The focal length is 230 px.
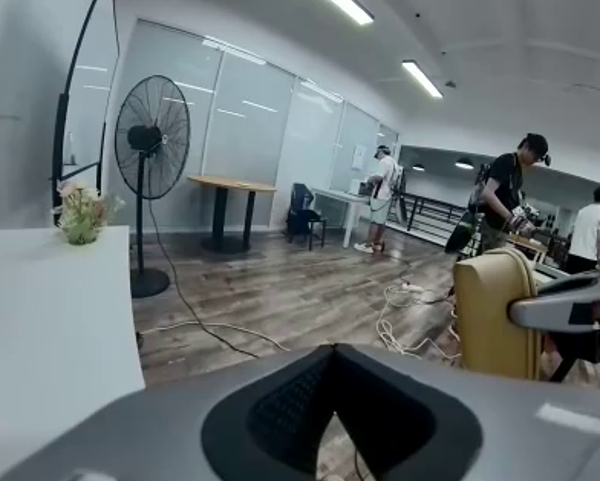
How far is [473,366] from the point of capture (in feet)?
0.608

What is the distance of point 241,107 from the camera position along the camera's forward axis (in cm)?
279.6

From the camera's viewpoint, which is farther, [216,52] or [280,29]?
[280,29]

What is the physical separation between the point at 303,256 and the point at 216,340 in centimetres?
170.2

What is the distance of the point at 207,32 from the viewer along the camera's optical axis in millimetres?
2151

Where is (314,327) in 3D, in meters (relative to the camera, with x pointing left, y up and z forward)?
(-0.090, -0.592, 1.525)

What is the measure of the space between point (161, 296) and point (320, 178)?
3179 millimetres

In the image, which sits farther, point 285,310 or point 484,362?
point 285,310

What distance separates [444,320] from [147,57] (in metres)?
4.033

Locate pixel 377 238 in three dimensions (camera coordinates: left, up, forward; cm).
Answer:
(-120.6, 3.4, 347.5)

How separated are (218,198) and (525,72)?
17.624 feet

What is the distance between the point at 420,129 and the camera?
4662mm

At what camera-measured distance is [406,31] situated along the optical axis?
255.6 centimetres

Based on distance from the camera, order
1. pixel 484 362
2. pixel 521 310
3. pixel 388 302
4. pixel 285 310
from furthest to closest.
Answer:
pixel 388 302 > pixel 285 310 > pixel 484 362 > pixel 521 310

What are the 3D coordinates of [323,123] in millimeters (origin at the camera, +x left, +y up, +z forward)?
(-364, 1993, 3642)

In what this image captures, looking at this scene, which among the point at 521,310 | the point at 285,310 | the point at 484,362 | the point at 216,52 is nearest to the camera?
the point at 521,310

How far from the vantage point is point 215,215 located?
2.557 metres

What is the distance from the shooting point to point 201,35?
2123 millimetres

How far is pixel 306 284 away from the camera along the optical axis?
6.992ft

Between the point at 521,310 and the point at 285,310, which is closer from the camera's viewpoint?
the point at 521,310

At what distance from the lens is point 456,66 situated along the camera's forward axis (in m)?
3.259

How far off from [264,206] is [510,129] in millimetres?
4912

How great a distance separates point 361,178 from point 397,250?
1.779 m
